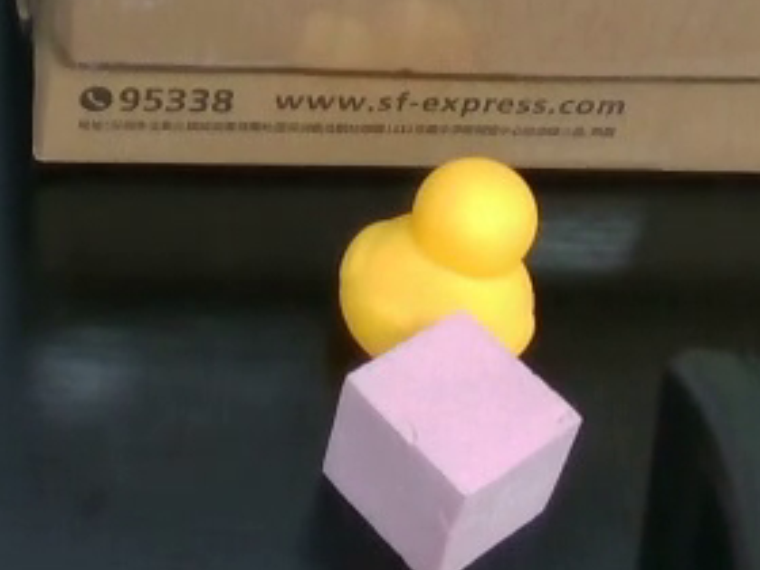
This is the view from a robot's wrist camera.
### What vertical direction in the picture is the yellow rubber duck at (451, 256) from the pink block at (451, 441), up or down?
up

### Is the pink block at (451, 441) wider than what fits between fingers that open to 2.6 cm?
yep

